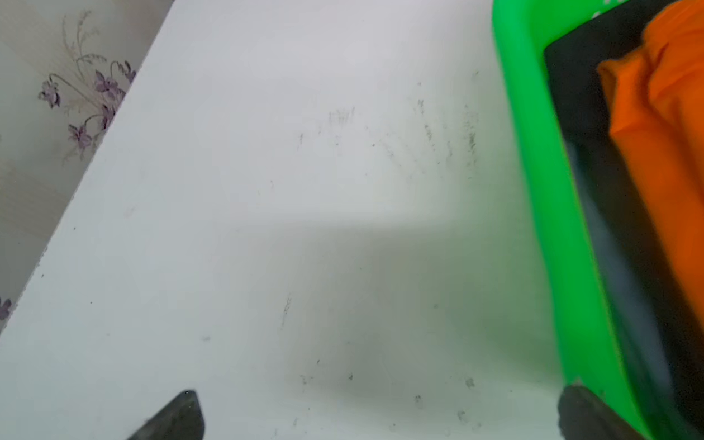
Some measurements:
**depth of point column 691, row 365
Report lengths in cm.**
Somewhere near 14.7 centimeters.

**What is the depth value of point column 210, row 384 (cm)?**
Around 22.1 centimeters.

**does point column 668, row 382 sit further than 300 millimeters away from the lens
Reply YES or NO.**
NO.

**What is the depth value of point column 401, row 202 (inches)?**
Close to 9.5 inches.

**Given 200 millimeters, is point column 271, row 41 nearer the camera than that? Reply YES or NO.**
NO.

